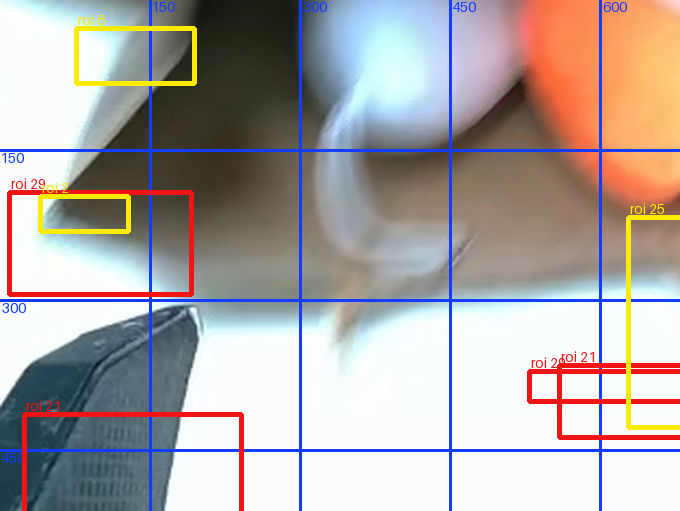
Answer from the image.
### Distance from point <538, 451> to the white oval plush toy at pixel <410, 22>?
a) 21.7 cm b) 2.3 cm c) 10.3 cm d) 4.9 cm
c)

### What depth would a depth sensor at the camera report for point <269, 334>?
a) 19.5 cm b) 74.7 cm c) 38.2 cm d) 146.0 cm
a)

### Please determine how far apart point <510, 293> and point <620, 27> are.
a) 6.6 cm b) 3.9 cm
a)

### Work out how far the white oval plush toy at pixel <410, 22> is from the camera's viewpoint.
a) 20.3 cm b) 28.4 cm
a)

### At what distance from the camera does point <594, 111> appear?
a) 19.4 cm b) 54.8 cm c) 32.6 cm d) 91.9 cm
a)

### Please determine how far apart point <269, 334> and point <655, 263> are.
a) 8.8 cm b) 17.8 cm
a)

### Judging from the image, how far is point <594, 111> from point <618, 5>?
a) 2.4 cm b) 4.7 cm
a)

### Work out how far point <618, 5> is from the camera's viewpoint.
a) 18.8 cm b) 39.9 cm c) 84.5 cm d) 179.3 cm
a)

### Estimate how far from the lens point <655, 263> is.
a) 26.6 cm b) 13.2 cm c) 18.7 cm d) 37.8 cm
c)

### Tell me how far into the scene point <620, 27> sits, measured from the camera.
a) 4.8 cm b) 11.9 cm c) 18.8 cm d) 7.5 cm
c)

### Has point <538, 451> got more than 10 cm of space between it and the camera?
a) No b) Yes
b)

